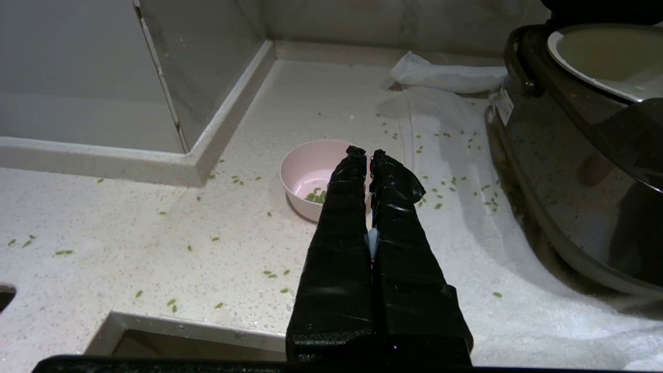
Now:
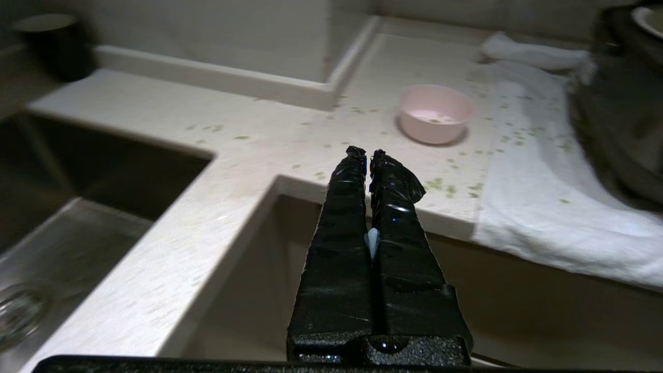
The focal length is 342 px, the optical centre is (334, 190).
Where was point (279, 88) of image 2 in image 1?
[126, 164]
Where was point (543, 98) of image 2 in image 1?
[463, 133]
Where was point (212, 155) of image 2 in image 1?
[9, 293]
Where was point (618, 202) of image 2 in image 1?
[561, 285]
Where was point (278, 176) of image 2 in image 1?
[109, 316]
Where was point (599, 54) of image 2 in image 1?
[515, 93]
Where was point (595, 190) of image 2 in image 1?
[531, 268]
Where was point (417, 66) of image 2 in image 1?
[319, 102]
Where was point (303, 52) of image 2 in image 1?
[145, 119]
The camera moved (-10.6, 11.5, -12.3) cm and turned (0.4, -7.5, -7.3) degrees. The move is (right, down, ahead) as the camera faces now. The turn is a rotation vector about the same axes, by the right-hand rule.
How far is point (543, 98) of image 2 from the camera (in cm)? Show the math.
Match in image 1: (463, 133)
Lens distortion: small
Without the rotation = (463, 133) rotated by (-0.4, 7.5, 7.3) degrees = (523, 153)
Disparity in y = 153 - 98 = 55 px
Pixels from centre = 153 - 190 = -37 px
Depth = (focal length * move down - pixels from centre * move ahead) / disparity = (342 * 11.5 - (-37) * (-12.3)) / 55 = (3933 - 455.1) / 55 = 3477.9 / 55 = 63.2 cm
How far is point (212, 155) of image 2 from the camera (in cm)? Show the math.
Match in image 1: (9, 293)
Lens distortion: small
Without the rotation = (9, 293) rotated by (-0.4, 7.5, 7.3) degrees = (76, 249)
Disparity in x = 76 - 212 = -136 px
Pixels from centre = 76 - 334 = -258 px
Depth = (focal length * move right - pixels from centre * move ahead) / disparity = (342 * (-10.6) - (-258) * (-12.3)) / (-136) = (-3625.2 - 3173.4) / (-136) = -6798.6 / (-136) = 50.0 cm
